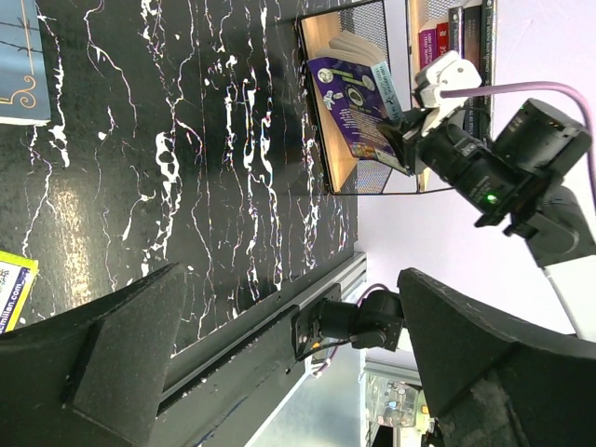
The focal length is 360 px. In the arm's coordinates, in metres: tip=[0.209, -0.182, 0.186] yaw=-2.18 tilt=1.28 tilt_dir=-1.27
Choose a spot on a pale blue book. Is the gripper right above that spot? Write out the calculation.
Pale blue book: at (23, 86)
Spot straight below the gripper: (41, 254)
Error right in the picture ~ -0.025 m
Error up in the picture ~ 0.092 m
Picture right, in the arm's axes = (cos(yaw), sin(yaw)) = (cos(-2.18), sin(-2.18)) = (-0.572, -0.820)
Picture up, in the arm's axes = (-sin(yaw), cos(yaw)) = (0.820, -0.572)
Move = error right * picture right + error up * picture up = -0.025 * (-0.572, -0.820) + 0.092 * (0.820, -0.572) = (0.090, -0.032) m
New position = tip + move = (0.209, -0.182) + (0.090, -0.032) = (0.299, -0.214) m
Length of the move = sqrt(0.090**2 + (-0.032)**2) = 0.096 m
Lined up (within 0.02 m)? 0.096 >= 0.02, so no
